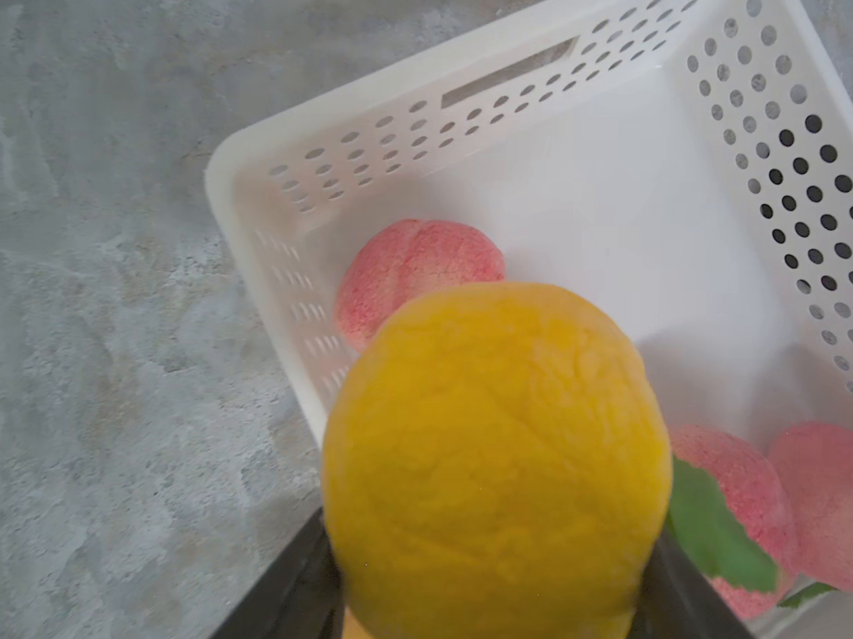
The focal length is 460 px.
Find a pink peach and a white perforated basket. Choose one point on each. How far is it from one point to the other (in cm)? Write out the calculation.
Pink peach: pixel (418, 257), depth ≈ 17.7 cm
White perforated basket: pixel (633, 128), depth ≈ 26.2 cm
Difference across the image ≈ 12.8 cm
Depth difference = 26.2 − 17.7 = 8.5 cm
Straight-line distance = √(difference across the image² + depth difference²) = √(12.8² + 8.5²) = 15.4 cm
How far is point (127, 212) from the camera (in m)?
0.226
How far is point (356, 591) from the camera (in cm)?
7.4
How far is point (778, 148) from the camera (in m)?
0.228
